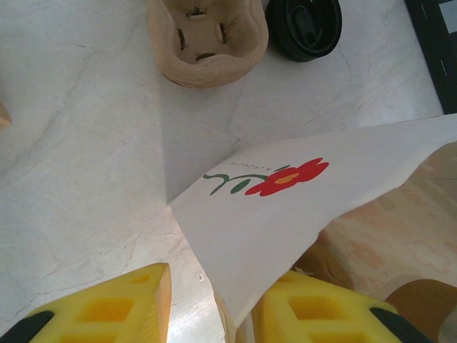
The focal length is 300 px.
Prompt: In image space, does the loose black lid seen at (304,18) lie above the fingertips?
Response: yes

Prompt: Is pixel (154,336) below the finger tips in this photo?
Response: yes

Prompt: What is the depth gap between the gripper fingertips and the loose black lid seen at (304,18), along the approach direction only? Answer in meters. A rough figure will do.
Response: about 0.33 m

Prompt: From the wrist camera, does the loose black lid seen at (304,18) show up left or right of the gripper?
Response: right

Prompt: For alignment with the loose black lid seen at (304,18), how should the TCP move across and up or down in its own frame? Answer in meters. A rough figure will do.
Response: 0.11 m to the right, then 0.07 m up

